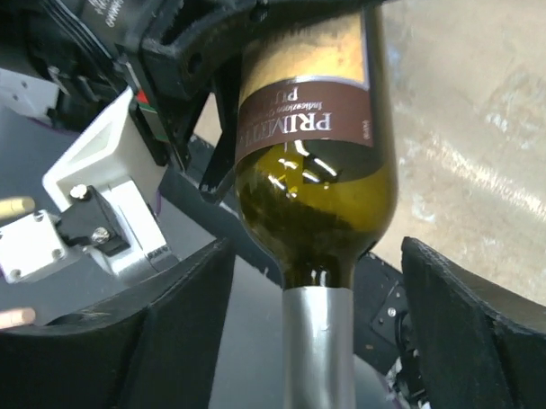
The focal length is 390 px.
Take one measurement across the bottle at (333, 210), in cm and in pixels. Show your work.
Actual size ≈ 6.5 cm
Opposite edges: (242, 219), (395, 204)
Size in the image = √((395 - 242)² + (219 - 204)²) = 154 px
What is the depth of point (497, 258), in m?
0.479
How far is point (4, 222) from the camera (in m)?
0.702
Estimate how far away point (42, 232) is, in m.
0.130
